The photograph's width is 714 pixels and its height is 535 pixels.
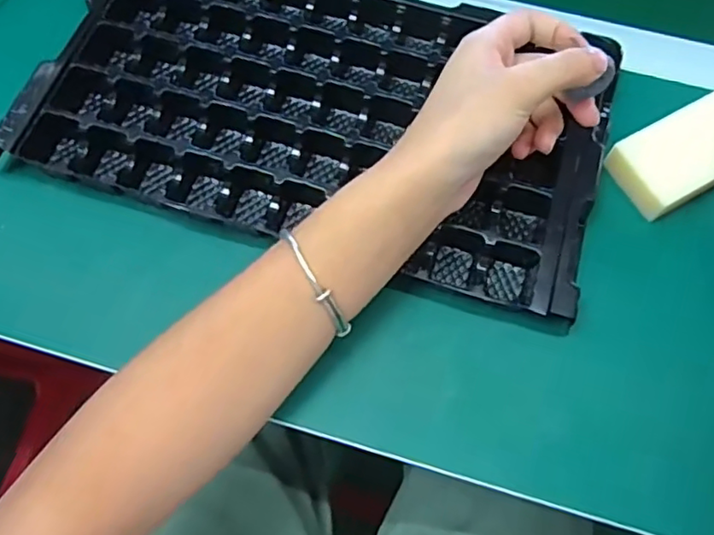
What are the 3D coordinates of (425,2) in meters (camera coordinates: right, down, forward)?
(0.048, -0.185, 0.404)

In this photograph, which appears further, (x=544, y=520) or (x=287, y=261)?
(x=544, y=520)

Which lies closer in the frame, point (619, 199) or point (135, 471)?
point (135, 471)

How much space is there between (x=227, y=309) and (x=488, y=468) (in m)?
0.171

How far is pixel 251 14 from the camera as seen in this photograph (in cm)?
40.3

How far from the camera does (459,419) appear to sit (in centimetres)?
35.2

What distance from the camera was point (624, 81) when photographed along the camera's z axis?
0.406 metres

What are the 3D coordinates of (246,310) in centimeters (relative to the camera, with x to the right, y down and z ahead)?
(-5.3, 2.0, 29.7)

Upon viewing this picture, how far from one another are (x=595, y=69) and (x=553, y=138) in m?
0.049

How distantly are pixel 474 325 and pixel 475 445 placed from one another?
67 millimetres

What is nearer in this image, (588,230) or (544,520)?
(588,230)

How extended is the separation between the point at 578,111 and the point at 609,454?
0.195 metres

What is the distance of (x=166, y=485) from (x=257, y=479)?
0.639ft

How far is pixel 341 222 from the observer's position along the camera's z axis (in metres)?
0.302

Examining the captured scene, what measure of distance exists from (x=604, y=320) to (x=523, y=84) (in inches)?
6.16

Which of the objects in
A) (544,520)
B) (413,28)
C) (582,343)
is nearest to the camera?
(582,343)

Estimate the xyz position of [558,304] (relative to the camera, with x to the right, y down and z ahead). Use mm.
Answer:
(112, 20, 333)

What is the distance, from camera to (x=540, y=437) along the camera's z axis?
13.72 inches

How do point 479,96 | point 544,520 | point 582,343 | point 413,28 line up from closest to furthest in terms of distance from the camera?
point 479,96
point 582,343
point 413,28
point 544,520

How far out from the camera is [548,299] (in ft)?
1.101

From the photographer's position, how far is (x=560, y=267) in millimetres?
339

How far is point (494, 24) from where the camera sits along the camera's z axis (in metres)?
0.322

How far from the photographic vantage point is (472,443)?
349 mm
